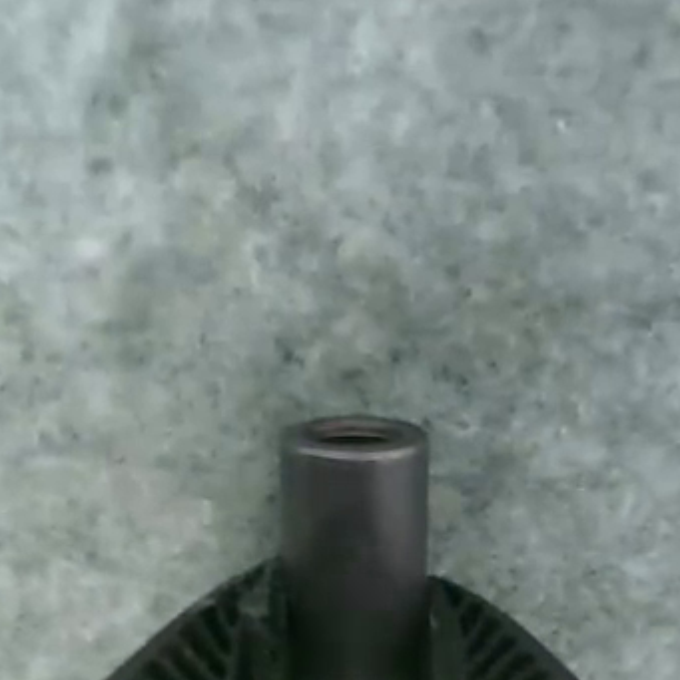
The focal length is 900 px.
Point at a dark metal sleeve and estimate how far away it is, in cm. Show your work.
Position in the image: (355, 471)
Edge pixels: (282, 567), (425, 567)
Apparent size = 425 − 282 = 143 px
True size ≈ 1.8 cm
Distance from the camera = focal length × true size ÷ apparent size = 900 × 1.8 ÷ 143 = 11.3 cm
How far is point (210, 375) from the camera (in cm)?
12.3
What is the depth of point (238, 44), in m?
0.12
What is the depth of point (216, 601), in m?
0.11
